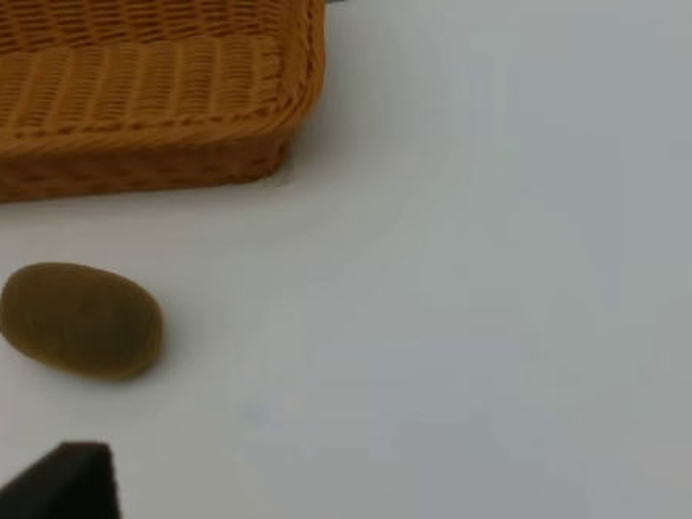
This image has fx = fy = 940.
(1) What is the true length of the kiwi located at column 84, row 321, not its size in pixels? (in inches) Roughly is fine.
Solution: Somewhere around 3 inches.
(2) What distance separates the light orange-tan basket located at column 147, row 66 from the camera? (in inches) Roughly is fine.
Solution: Close to 25 inches.
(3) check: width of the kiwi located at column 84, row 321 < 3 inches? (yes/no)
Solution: yes
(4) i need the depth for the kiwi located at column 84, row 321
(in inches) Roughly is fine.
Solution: Close to 17 inches.
